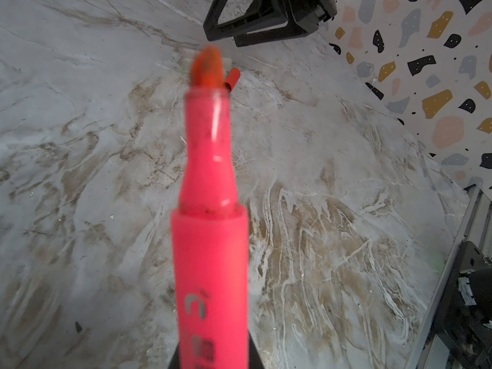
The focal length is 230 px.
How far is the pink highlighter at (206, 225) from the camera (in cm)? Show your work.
Real span ≈ 1.5 cm
Endpoints: (170, 225), (248, 225)
Span in pixels = 248 − 170 = 78 px
Depth = focal length × real span ÷ span in pixels = 230 × 1.5 ÷ 78 = 4.4 cm
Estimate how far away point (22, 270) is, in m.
0.15
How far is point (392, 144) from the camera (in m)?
0.43
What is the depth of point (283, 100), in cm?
36.2
